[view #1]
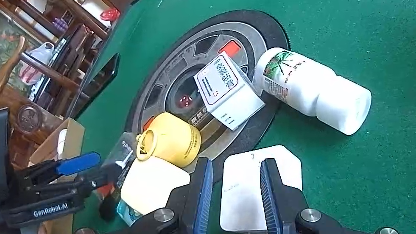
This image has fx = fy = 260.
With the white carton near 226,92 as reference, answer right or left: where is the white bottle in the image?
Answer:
right
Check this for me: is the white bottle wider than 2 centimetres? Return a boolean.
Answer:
true
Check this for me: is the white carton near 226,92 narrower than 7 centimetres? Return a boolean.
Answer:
true
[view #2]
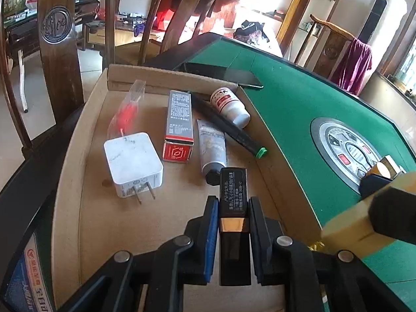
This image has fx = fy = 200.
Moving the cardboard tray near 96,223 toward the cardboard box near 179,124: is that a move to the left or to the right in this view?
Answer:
right
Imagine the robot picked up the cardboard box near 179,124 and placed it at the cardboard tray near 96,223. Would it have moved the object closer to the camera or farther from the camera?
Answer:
closer
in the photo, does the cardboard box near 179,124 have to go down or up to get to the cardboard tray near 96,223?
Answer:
down
